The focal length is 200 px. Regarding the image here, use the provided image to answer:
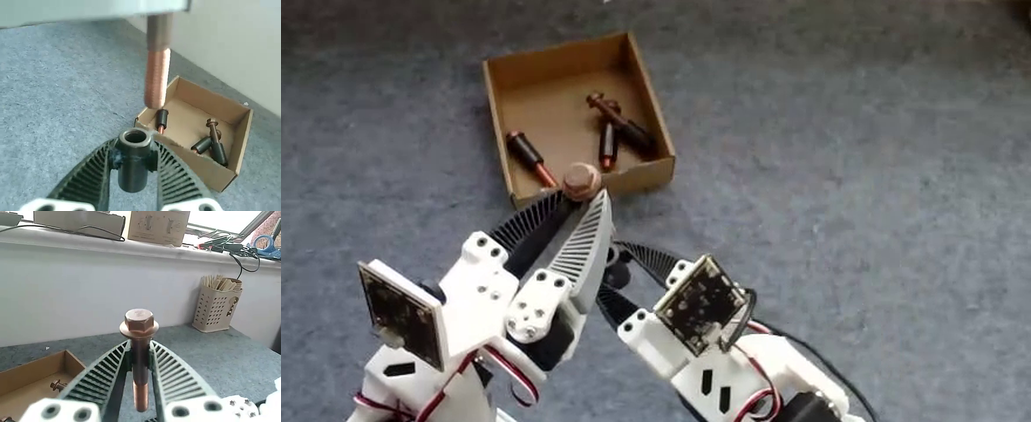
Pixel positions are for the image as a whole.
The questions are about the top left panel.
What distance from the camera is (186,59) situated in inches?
22.37

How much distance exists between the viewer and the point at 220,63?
1.641 ft

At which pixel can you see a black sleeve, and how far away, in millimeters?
(133,160), 107 millimeters

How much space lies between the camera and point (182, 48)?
57.2cm

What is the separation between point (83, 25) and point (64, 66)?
248 mm

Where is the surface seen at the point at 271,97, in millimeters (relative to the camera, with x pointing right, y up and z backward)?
(276, 17, -437)

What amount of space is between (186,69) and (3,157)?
1.408ft

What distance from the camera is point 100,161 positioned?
3.92 inches

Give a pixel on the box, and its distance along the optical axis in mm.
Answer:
[239,132], 343 mm

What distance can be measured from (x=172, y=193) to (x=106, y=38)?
0.569 metres

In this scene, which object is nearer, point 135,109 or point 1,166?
point 1,166

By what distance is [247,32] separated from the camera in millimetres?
431

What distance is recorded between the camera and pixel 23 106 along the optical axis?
334 mm

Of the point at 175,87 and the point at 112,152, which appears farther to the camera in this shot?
the point at 175,87

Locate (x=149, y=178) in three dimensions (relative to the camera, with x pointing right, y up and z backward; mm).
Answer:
(5, -101, -275)

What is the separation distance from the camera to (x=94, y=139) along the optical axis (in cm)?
30.7

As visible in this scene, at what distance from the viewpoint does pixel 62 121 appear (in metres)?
0.325

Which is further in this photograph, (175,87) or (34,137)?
(175,87)

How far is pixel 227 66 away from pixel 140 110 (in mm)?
262
